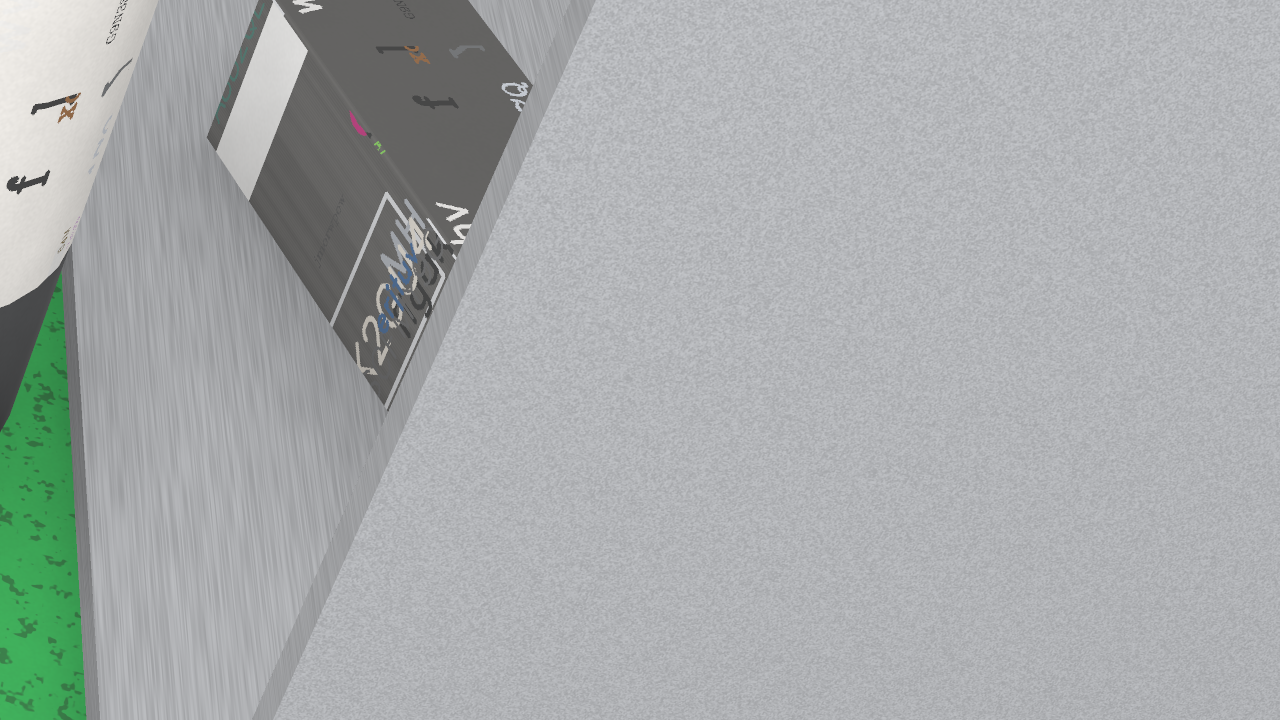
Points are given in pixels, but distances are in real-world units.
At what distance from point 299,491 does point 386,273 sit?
0.156 feet

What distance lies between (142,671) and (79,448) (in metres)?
0.056

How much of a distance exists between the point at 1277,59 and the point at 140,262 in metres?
0.288

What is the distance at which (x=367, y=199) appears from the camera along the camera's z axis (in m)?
0.619

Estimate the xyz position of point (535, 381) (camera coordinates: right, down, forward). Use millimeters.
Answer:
(-13, 3, 408)

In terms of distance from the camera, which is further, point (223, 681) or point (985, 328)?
point (223, 681)

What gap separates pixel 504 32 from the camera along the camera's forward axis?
740 millimetres

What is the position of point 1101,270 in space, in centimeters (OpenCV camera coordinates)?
(5.7, -1.1, 41.1)

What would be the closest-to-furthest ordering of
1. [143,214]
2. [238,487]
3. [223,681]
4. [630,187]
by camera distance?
[630,187]
[223,681]
[238,487]
[143,214]

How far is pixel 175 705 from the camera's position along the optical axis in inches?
21.26

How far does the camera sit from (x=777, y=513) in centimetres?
42.9

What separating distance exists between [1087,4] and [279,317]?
0.275 meters

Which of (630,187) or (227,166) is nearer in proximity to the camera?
(630,187)

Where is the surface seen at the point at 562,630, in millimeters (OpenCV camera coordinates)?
(-10, 35, 437)

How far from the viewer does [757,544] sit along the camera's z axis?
432 millimetres

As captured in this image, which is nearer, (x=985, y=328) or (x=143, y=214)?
(x=985, y=328)

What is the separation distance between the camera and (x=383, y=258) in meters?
0.616

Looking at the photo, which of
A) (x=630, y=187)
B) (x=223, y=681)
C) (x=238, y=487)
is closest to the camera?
(x=630, y=187)

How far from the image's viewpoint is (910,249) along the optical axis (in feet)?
1.326

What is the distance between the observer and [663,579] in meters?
0.434

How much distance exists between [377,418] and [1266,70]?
10.15 inches

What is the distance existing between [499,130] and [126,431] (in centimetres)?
9.7

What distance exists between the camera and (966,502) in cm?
43.4
